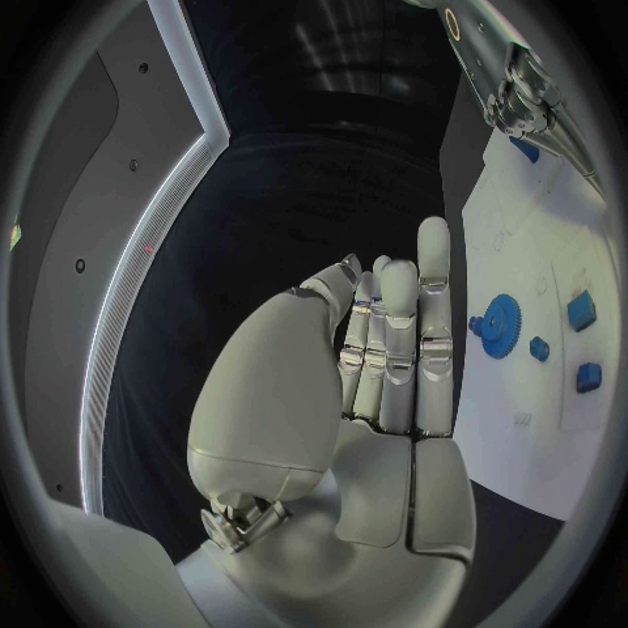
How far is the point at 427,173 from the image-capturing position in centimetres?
71.5

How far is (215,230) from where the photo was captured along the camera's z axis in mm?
936

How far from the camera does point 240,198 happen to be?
0.96m

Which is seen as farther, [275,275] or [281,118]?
[281,118]

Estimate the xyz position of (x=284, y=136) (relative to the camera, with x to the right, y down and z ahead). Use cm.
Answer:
(-24.1, -106.5, 106.0)

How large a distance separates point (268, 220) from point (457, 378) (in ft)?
2.96

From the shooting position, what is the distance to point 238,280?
0.78m

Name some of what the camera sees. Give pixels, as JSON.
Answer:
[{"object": "gear", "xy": [497, 318]}]

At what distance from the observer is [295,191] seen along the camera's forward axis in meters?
0.85

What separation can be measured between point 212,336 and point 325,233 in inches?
25.08

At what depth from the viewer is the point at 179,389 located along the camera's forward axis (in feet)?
2.33

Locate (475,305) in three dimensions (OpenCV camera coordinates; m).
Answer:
(0.249, -0.011, 0.211)

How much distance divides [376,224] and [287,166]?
0.65 m

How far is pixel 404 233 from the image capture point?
2.138 feet

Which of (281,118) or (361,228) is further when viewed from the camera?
(281,118)

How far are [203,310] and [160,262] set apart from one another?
0.77 m

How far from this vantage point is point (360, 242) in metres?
0.69
